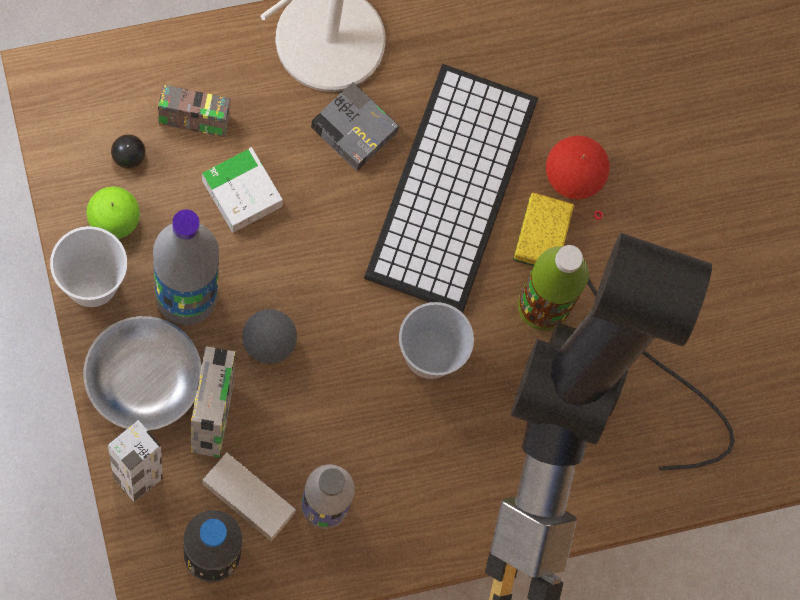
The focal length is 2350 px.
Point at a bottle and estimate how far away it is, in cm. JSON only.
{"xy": [327, 496], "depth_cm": 270.2}
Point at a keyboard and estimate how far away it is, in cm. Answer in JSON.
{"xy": [451, 188], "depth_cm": 294.0}
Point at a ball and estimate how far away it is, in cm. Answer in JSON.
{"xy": [269, 336], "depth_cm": 281.6}
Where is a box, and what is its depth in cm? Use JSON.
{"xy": [354, 126], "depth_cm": 293.6}
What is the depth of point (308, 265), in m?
2.912
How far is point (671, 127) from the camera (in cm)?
300.2
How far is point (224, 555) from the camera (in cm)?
268.4
